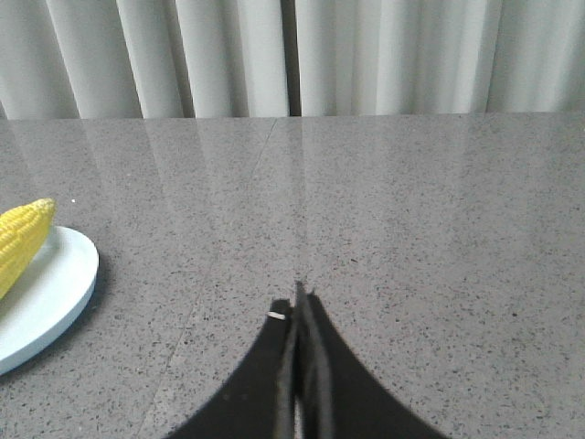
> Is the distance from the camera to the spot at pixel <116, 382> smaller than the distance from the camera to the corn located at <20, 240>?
Yes.
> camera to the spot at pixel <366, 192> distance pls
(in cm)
I'd estimate 48.7 centimetres.
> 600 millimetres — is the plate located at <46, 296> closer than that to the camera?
Yes.
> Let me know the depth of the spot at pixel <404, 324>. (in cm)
The spot at pixel <404, 324> sits about 32.2 centimetres away.
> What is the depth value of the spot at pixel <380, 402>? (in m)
Depth: 0.069 metres.
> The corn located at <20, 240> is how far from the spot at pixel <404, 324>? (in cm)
Just about 31.0 centimetres.
